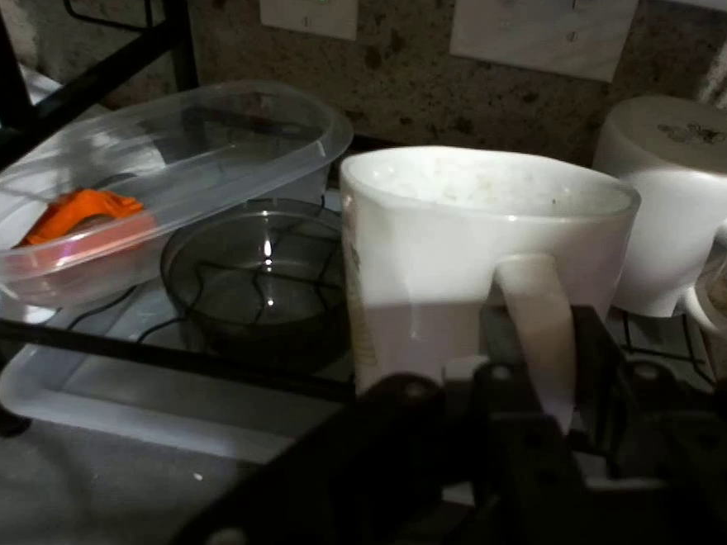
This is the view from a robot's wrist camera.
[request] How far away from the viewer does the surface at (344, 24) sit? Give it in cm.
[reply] 42.3 centimetres
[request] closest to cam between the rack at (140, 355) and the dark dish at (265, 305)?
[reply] The rack
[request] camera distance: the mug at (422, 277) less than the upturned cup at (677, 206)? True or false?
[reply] True
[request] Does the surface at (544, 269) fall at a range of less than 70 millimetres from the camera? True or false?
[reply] False
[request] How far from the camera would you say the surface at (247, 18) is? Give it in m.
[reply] 0.438 metres
